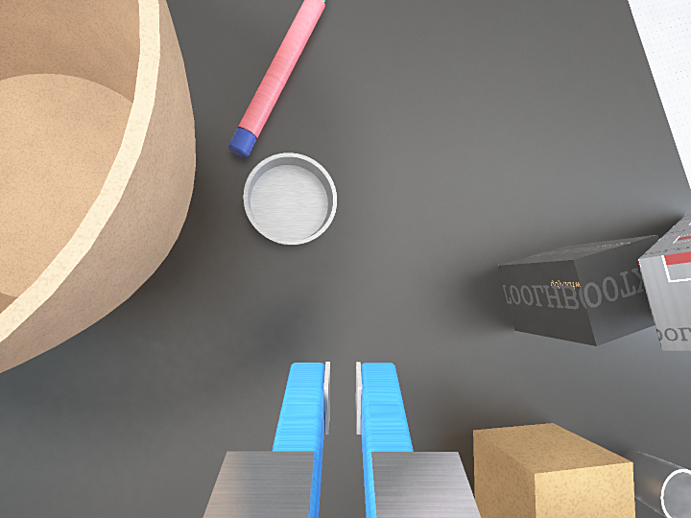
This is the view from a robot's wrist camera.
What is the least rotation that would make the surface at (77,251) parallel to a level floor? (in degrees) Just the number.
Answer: 0
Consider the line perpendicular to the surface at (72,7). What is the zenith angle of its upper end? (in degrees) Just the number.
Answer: 78
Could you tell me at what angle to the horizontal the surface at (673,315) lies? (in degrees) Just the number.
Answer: 59
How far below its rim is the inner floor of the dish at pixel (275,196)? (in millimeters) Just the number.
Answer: 13
